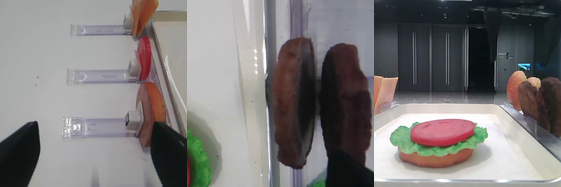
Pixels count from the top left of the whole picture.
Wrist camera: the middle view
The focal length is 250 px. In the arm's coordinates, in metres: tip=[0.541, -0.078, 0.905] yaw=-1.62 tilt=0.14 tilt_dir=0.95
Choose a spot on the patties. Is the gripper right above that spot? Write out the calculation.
Patties: pixel (293, 108)
Where the gripper would land: (267, 104)
Offset right in the picture ≈ 0.020 m
Offset up in the picture ≈ 0.020 m
Picture right, in the arm's axes = (cos(yaw), sin(yaw)) = (cos(-1.62), sin(-1.62)) = (-0.049, -0.999)
Picture up, in the arm's axes = (-sin(yaw), cos(yaw)) = (0.999, -0.049)
Move = offset right · picture right + offset up · picture up = 0.020 · (-0.049, -0.999) + 0.020 · (0.999, -0.049) = (0.019, -0.021) m
Target = tip + move = (0.541, -0.078) + (0.019, -0.021) = (0.560, -0.099) m
Length of the move = √(0.019² + (-0.021)²) = 0.028 m
Lined up (within 0.02 m)? 0.028 ≥ 0.02, so no
